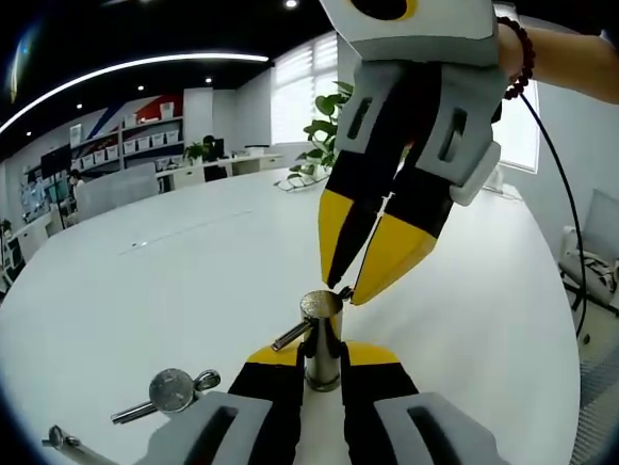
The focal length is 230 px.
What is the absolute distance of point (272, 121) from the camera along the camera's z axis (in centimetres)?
386.3

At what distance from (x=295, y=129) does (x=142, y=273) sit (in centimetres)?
365.4

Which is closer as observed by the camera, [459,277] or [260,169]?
[459,277]

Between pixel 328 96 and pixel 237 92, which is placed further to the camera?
pixel 237 92

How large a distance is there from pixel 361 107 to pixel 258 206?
421 mm

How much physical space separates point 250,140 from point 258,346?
198.05 inches

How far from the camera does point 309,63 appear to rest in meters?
2.83

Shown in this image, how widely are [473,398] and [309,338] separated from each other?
0.386 feet

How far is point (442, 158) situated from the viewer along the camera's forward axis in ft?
0.25

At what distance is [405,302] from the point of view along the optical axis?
0.608ft

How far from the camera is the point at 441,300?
7.16 inches

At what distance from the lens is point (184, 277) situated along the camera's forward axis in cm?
23.2

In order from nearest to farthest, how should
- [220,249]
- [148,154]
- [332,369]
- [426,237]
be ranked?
[426,237], [332,369], [220,249], [148,154]

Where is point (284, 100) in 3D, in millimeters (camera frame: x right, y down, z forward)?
(-448, -2314, 3469)

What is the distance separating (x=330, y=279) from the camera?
11.1 cm

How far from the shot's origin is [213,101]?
4285mm

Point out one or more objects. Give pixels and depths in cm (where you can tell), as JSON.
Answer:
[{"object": "upright metal pin", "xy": [323, 330], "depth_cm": 9.6}, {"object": "thin cotter pin", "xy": [289, 336]}]

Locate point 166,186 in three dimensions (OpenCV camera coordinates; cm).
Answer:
(-240.5, -80.3, 319.5)
